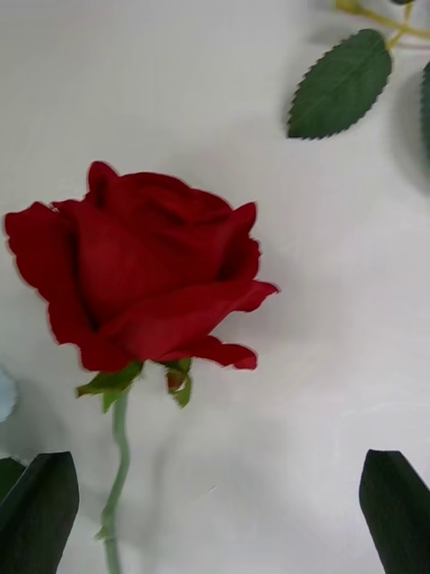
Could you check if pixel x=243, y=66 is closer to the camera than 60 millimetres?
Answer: No.
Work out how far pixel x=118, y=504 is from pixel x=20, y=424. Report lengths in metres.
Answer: Looks like 0.069 metres.
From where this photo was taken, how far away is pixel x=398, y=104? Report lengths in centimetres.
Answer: 13.9 centimetres or so.
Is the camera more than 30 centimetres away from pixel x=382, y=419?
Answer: No.
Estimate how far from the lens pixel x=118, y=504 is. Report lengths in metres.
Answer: 0.179 metres or so.
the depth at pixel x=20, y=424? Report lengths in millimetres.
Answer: It's 191 millimetres away.
